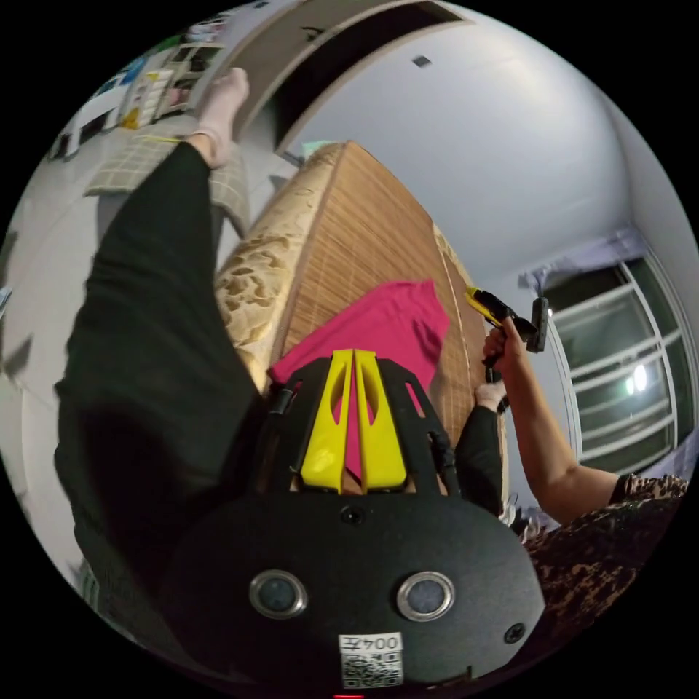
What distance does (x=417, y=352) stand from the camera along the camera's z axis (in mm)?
662

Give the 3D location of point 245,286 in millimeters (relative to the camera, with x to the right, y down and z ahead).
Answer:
(-198, -131, 343)

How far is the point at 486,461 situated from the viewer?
2.160 ft

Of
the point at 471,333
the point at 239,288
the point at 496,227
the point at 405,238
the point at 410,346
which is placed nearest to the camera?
the point at 239,288

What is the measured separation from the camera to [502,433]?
1437mm

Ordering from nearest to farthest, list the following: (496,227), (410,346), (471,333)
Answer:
(410,346), (471,333), (496,227)

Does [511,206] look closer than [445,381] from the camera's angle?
No

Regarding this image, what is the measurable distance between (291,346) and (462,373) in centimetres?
91.5

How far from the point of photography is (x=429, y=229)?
145.7cm

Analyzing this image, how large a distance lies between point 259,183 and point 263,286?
5.971 feet

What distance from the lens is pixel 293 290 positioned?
0.383m

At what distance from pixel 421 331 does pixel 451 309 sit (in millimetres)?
546

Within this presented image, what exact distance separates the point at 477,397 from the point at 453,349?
372mm

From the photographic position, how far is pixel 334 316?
1.459 ft

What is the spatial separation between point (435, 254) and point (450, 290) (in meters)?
0.296

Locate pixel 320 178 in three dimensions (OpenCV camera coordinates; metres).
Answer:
(-0.117, -0.664, 0.596)

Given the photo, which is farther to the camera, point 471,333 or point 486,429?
point 471,333

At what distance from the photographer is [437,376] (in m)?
0.743

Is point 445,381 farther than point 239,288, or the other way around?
point 445,381

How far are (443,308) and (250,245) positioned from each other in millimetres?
944

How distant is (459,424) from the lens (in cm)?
79.9

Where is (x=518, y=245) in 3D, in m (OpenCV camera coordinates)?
(2.432, -1.630, 2.157)

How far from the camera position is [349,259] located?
54.5 cm
